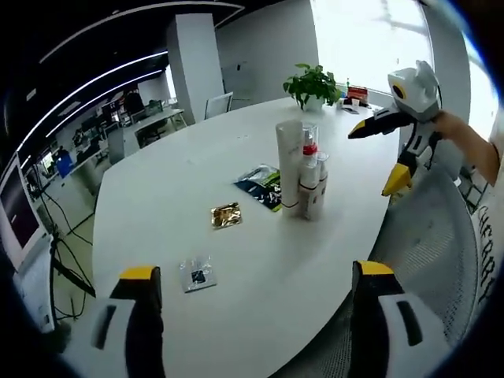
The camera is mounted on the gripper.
In a depth map from this camera where larger values mean farther, would the dark green sachet at pixel <262, 186> have a smaller value than the red collar?
Answer: no
If the red collar is going to bump into the gold sachet at pixel <226, 214> by moving sideways, it has to move which way in the picture, right or left?
Answer: left
After swapping the positions of the gold sachet at pixel <226, 214> and the potted plant in an editor, which side of the gold sachet at pixel <226, 214> is the potted plant on, left or right?
Answer: left
If your eyes travel up the frame, which of the red collar or the gold sachet at pixel <226, 214> is the final one they meet?
Answer: the red collar
